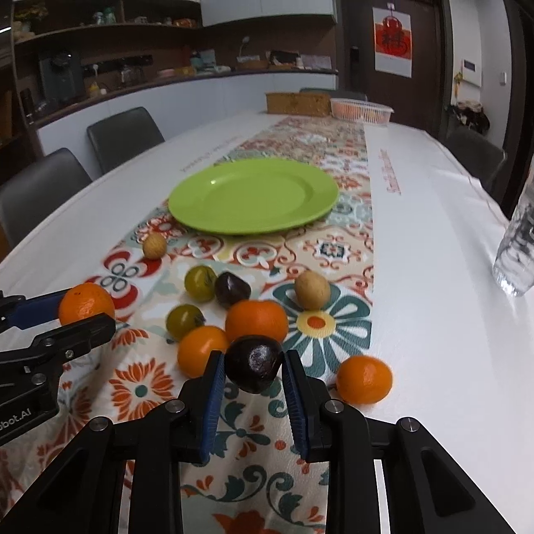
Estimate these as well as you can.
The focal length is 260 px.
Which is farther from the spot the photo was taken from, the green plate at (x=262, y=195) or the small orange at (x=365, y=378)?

The green plate.

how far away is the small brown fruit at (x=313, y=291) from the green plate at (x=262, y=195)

19 cm.

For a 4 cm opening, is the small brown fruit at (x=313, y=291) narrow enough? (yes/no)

Yes.

